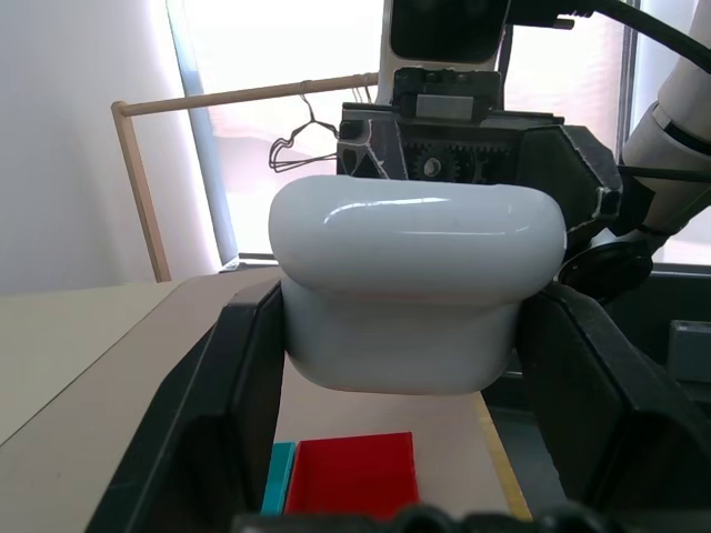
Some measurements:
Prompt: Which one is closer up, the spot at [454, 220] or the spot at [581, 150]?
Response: The spot at [454, 220]

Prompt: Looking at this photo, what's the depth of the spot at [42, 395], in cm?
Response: 45.1 centimeters

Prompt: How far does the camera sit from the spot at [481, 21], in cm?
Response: 14.6 centimeters

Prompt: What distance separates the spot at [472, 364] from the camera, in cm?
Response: 9.3 centimeters

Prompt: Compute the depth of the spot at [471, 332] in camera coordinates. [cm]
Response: 8.9 centimeters

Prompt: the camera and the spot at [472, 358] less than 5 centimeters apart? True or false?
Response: False

